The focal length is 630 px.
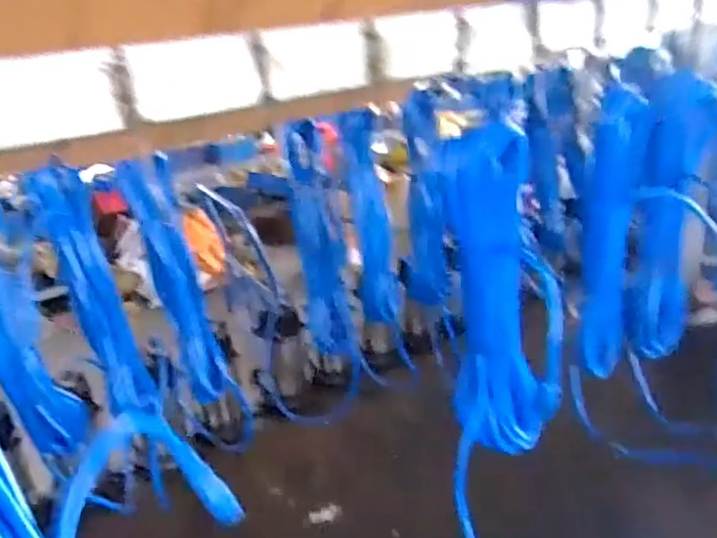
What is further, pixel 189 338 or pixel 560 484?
pixel 560 484

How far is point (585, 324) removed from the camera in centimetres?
81.4

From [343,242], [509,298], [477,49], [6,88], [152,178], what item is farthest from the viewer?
[343,242]

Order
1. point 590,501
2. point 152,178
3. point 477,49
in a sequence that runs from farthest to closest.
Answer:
point 590,501, point 152,178, point 477,49

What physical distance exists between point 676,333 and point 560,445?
0.406m

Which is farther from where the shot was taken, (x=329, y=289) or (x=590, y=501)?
(x=590, y=501)

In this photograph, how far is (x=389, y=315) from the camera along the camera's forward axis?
3.258 ft

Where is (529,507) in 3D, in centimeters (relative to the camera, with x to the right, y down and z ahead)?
(32.5, 45.3, 121.1)

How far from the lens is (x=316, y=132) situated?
89.3cm

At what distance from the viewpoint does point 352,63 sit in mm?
537

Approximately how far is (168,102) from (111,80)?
4.3 cm

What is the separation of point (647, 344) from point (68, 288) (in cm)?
74.7

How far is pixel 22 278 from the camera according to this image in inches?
28.15

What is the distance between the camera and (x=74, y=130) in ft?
1.379

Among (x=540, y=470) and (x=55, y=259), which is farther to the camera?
(x=540, y=470)

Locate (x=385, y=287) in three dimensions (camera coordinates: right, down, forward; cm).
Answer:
(4.2, 2.8, 98.6)

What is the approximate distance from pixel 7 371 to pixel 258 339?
567 mm

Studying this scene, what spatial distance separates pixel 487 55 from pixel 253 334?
78.8cm

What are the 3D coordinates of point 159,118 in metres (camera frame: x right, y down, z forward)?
(-0.144, -0.109, 0.455)

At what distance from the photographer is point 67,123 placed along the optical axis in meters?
0.418

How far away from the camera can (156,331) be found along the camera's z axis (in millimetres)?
1079

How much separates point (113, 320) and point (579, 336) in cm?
58.5

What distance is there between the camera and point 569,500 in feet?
3.792
